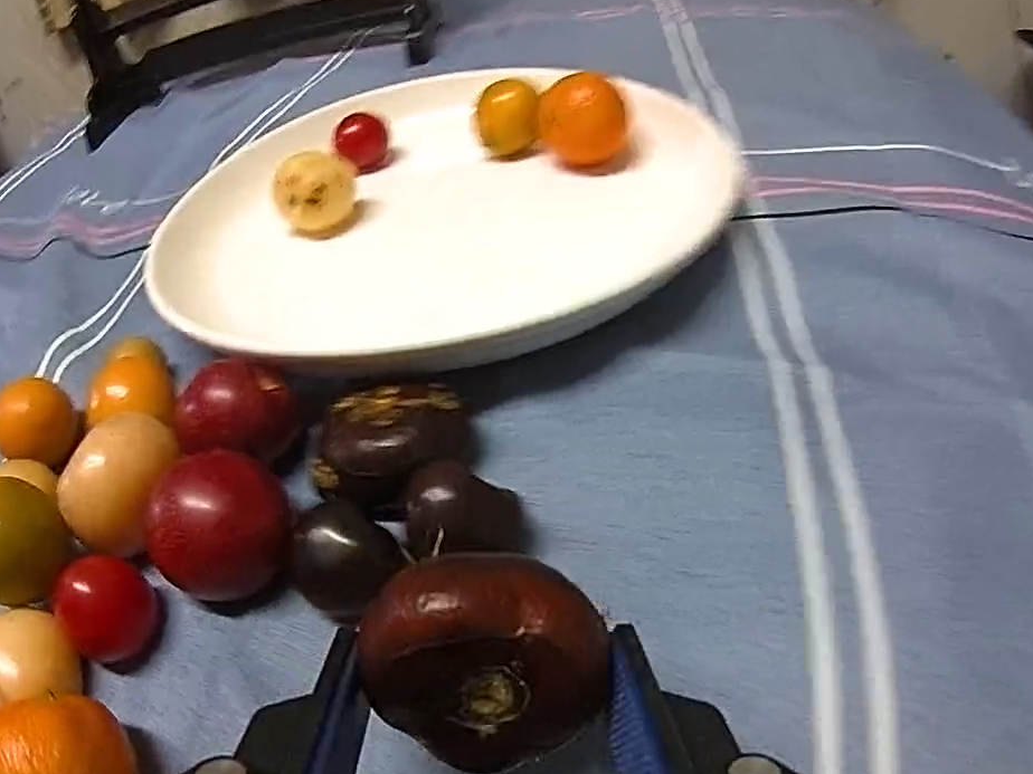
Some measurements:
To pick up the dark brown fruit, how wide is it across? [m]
approx. 0.039m
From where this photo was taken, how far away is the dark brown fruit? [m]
approx. 0.097m
